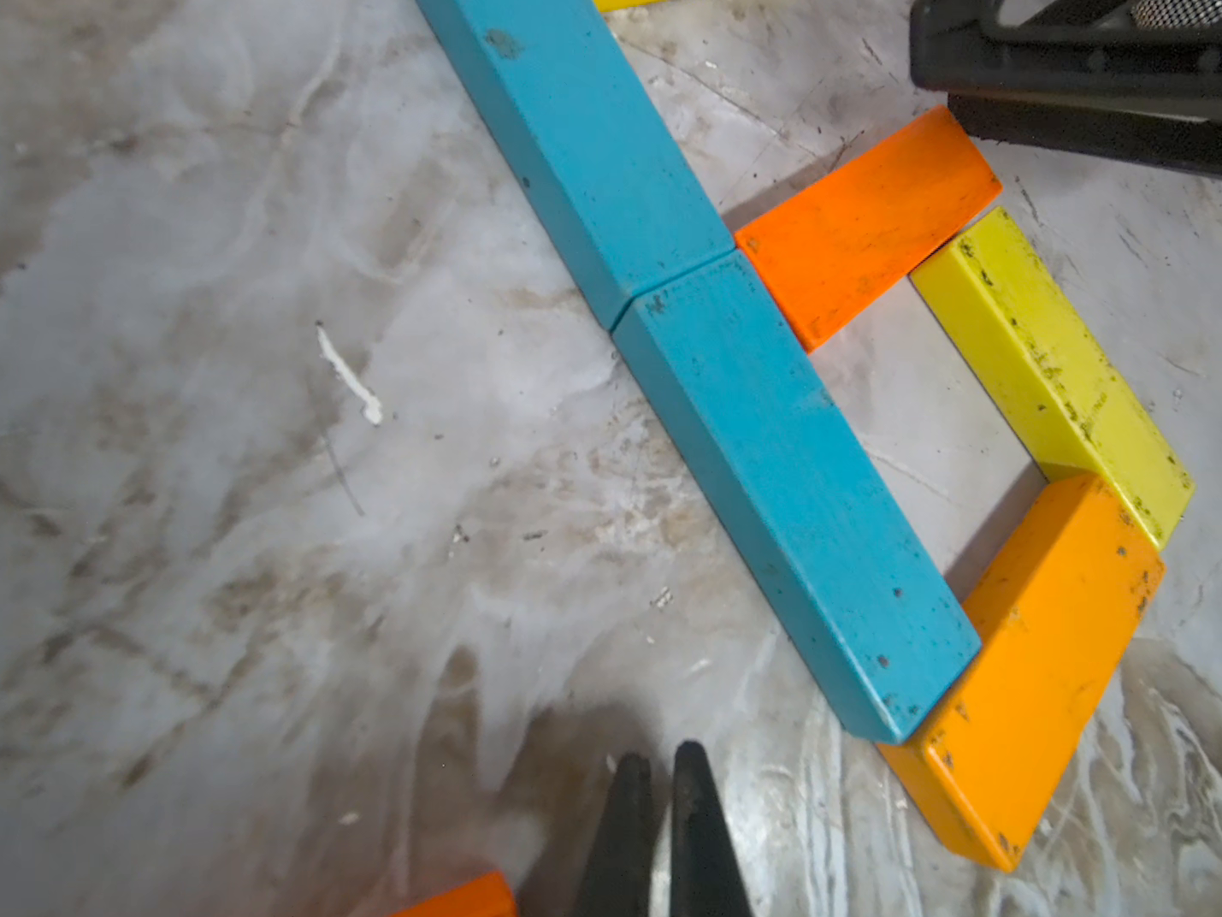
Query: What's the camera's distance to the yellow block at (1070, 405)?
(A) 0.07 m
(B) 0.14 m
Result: (B)
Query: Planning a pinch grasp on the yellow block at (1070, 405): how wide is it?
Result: 0.03 m
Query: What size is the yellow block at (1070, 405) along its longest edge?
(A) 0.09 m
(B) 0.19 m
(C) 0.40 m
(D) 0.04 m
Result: (A)
